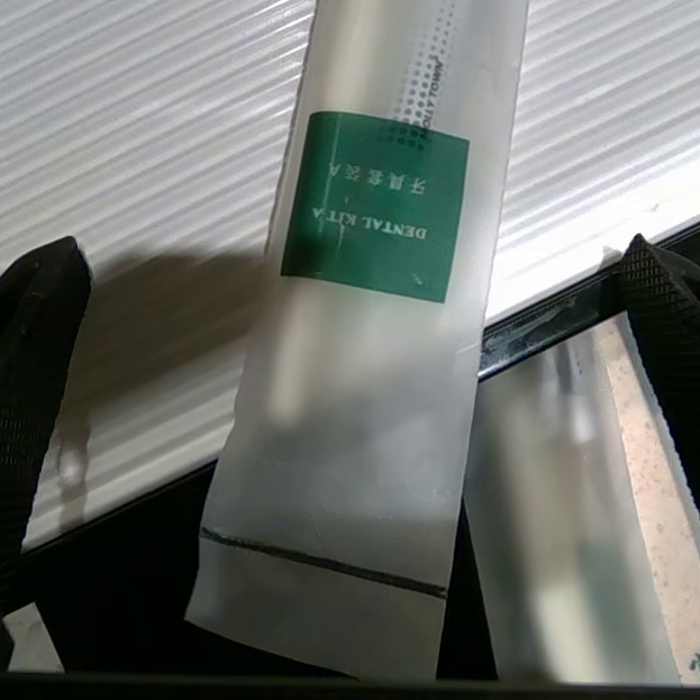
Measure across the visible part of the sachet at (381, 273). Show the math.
Real size ≈ 3.7 cm
Endpoints: (267, 255), (486, 290)
Size in pixels = √((486 - 267)² + (290 - 255)²) = 222 px
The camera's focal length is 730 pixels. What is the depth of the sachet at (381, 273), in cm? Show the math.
Distance = focal length · real size / size in pixels = 730 · 3.7 / 222 = 12.2 cm
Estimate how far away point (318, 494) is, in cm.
11.6
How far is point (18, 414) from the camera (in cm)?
10.6
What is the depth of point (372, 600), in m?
0.112
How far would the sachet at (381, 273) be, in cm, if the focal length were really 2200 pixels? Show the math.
Distance = focal length · real size / size in pixels = 2200 · 3.7 / 222 = 36.7 cm
